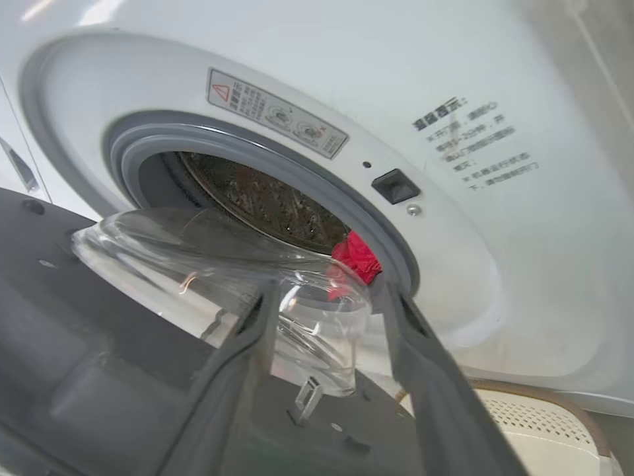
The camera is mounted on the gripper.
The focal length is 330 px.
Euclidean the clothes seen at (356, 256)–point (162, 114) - 26 cm.
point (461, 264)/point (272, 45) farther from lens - Point (461, 264).
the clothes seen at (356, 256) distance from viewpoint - 40 cm.
